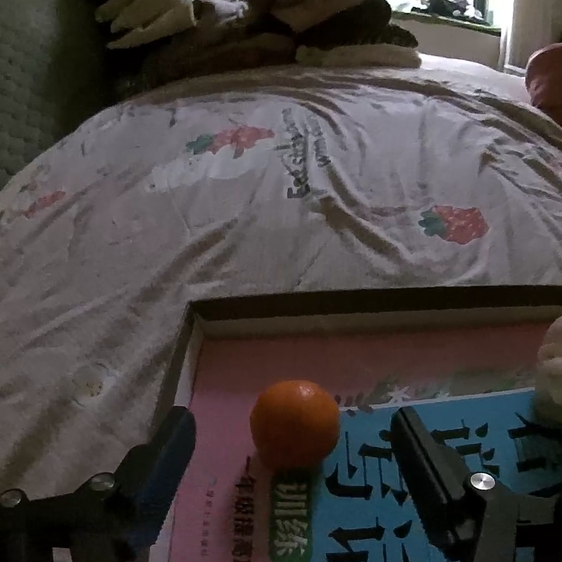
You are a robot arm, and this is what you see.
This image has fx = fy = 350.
> Depth to the orange, please. (in inches)
5.3
> Does a 2.6 inches opening suffice to grasp the orange across its width?
Yes
